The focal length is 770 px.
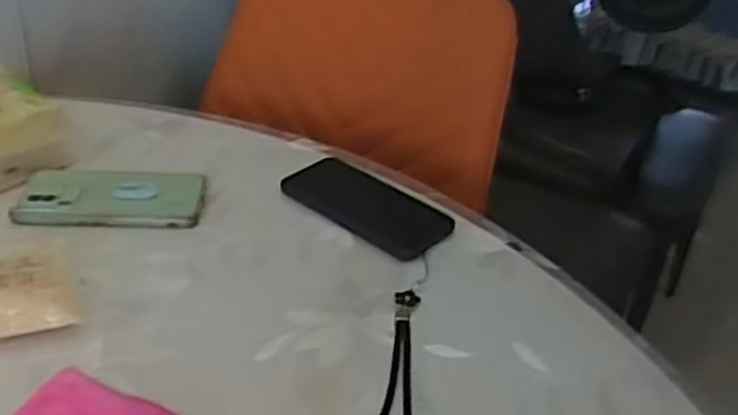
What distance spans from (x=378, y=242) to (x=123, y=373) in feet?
0.78

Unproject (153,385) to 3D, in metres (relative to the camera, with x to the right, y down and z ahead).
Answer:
(-0.148, 0.122, 0.532)

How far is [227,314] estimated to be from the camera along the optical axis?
58.5 centimetres

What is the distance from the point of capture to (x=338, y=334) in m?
0.58

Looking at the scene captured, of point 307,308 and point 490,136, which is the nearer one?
point 307,308

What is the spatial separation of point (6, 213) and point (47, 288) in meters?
0.14

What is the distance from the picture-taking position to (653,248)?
113.7 cm

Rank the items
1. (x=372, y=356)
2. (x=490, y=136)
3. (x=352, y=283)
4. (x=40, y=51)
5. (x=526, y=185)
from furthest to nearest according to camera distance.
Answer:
(x=526, y=185)
(x=40, y=51)
(x=490, y=136)
(x=352, y=283)
(x=372, y=356)

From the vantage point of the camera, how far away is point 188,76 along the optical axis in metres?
1.02

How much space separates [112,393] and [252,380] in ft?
0.31

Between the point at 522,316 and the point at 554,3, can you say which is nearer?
the point at 522,316

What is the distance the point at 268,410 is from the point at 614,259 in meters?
0.81

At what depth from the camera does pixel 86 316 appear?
0.57 metres

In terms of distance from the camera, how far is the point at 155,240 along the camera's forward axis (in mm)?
656

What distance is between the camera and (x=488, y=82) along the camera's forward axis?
797 mm

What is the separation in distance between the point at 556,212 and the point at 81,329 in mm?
943

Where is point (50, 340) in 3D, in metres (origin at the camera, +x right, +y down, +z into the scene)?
(-0.227, 0.095, 0.552)

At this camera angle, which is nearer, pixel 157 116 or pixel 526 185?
pixel 157 116

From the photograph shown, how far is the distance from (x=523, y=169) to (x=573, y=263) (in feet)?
0.80

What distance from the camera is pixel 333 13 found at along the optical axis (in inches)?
35.94

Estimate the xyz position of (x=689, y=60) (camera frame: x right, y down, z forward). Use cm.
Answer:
(85.7, -39.3, 206.7)

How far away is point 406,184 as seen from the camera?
0.74 meters

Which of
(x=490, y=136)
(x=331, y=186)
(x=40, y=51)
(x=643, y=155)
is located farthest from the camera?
(x=643, y=155)
